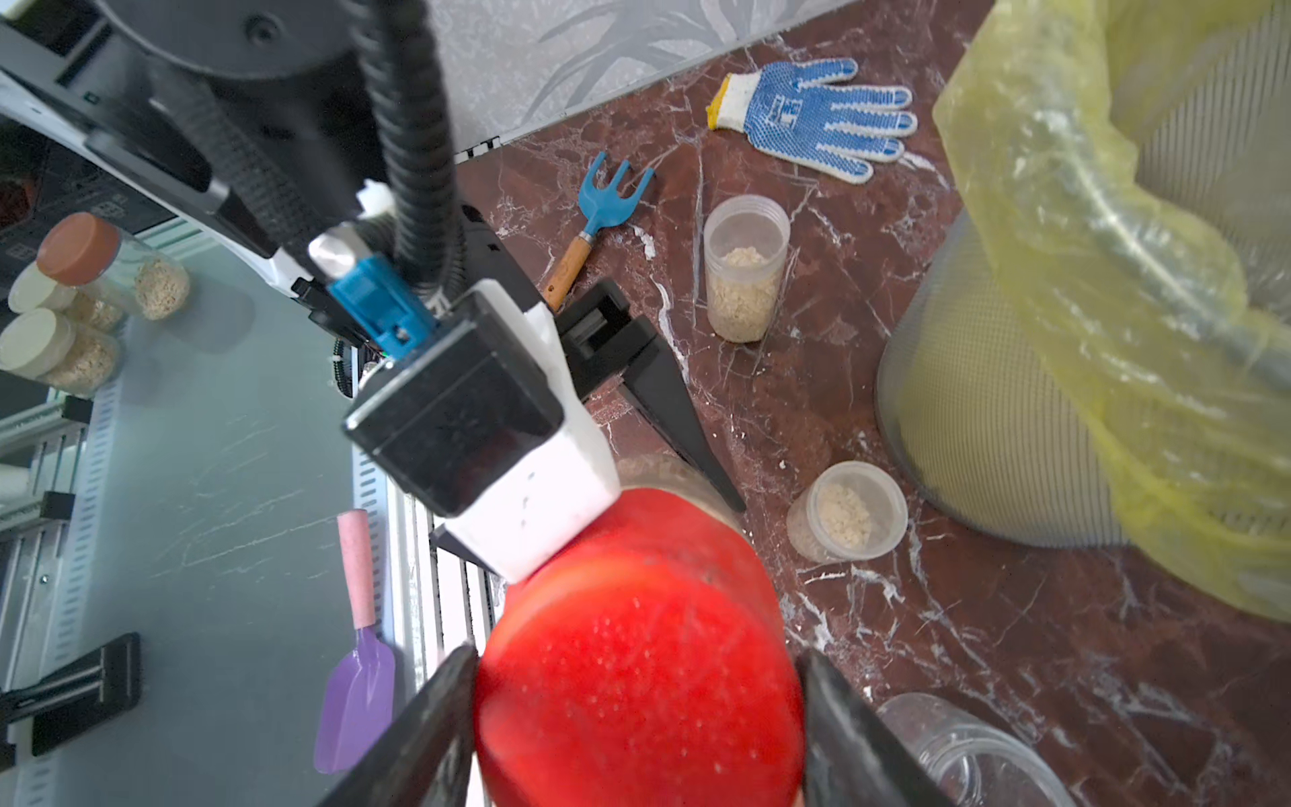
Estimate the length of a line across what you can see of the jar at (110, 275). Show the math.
True span ≈ 8.7 cm
Opposite edges: (99, 299), (131, 235)
Span in pixels = √((131 - 99)² + (299 - 235)²) = 72 px
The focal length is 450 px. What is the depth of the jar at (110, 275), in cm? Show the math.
Distance = focal length · true span / span in pixels = 450 · 8.7 / 72 = 54.4 cm
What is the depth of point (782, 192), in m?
0.49
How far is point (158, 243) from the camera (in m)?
0.66
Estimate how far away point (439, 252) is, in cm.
8.6
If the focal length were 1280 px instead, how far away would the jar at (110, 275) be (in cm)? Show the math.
Distance = focal length · true span / span in pixels = 1280 · 8.7 / 72 = 154.7 cm
